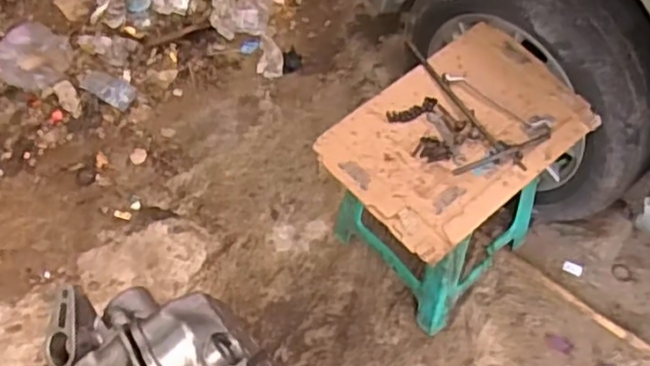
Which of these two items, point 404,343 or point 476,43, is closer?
point 476,43

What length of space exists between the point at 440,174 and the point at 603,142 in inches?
12.73

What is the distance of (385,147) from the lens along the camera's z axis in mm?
1083

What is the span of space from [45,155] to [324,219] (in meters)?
0.681

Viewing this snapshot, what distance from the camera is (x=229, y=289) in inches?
57.72

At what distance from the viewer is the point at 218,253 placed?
4.925ft

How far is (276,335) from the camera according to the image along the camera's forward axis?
1.418 meters

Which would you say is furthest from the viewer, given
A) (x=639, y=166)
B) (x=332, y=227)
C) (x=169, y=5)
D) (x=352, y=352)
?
(x=169, y=5)

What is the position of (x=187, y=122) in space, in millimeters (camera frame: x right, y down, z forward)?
(-338, -148, 1621)

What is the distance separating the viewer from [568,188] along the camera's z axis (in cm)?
127.0

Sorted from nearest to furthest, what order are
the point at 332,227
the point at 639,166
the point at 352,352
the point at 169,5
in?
the point at 639,166 → the point at 352,352 → the point at 332,227 → the point at 169,5

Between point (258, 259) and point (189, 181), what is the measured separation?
251mm

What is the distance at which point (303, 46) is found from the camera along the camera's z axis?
172.9 centimetres

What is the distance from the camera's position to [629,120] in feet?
3.617

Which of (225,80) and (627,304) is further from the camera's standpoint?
(225,80)

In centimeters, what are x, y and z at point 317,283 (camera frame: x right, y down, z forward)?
(-1.7, 22.3, 146.1)

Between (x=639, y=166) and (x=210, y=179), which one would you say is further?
(x=210, y=179)

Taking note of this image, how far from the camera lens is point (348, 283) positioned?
57.20 inches

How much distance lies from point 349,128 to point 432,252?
0.258 meters

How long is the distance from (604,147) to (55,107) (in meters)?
1.235

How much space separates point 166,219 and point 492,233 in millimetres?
740

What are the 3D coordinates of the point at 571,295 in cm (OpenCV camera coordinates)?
(52.2, 23.8, 140.2)

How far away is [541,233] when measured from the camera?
146.3cm
